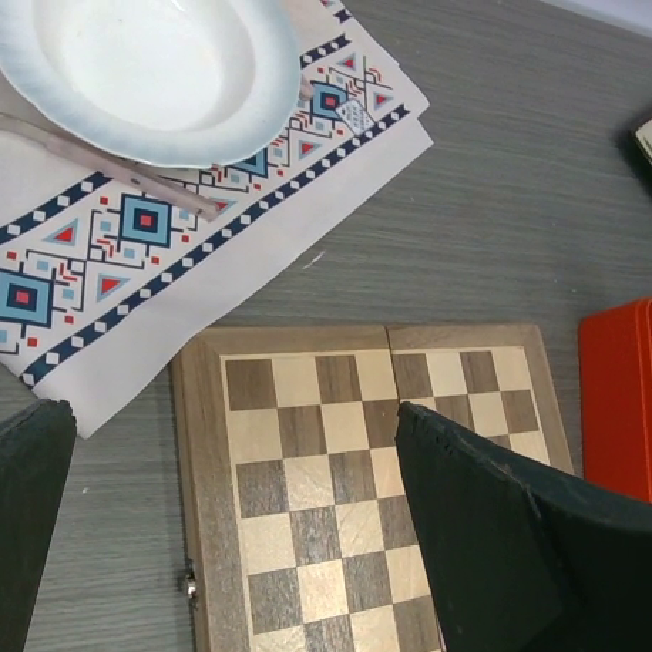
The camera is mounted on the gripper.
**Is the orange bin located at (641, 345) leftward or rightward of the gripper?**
Right

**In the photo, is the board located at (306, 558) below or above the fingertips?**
Below

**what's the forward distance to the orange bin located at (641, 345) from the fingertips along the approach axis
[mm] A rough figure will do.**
186 mm

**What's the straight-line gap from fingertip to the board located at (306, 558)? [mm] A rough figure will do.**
203 mm

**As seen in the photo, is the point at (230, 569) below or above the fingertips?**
Below

